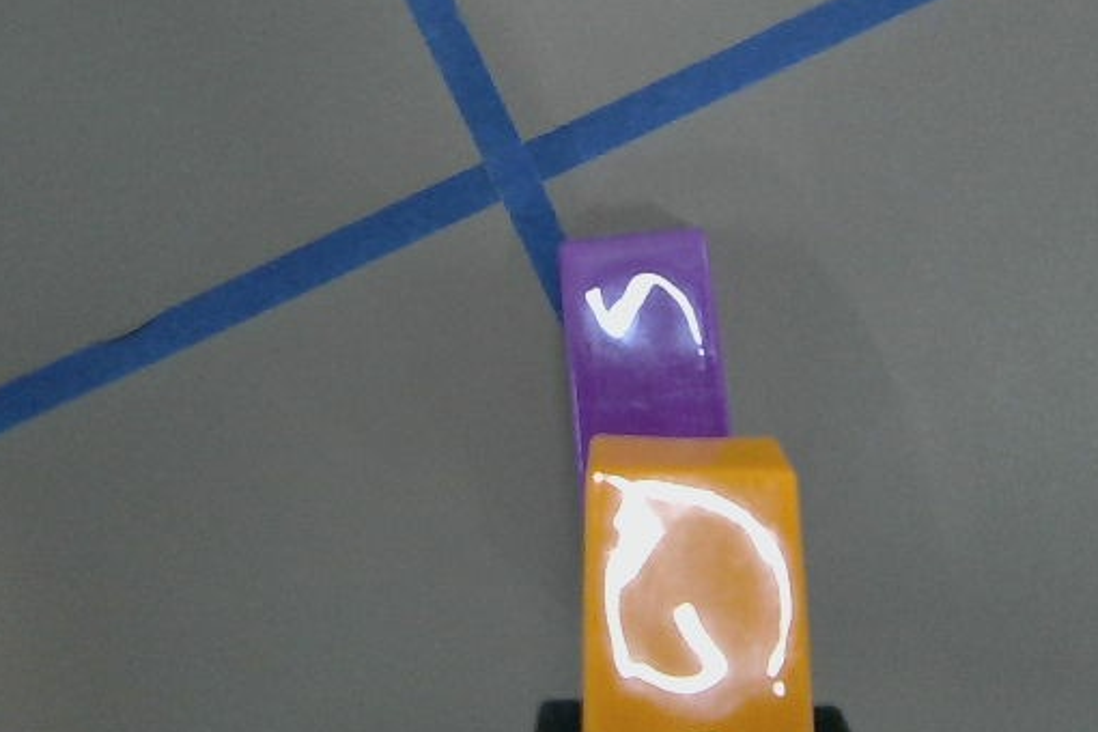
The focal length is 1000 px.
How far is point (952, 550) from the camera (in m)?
0.23
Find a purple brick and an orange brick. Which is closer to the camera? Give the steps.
Purple brick: at (644, 345), depth ≈ 19.9 cm
Orange brick: at (690, 590), depth ≈ 14.3 cm
Depths: 14.3 < 19.9
Closer to the camera: orange brick
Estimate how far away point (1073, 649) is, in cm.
23.0
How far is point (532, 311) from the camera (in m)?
0.23
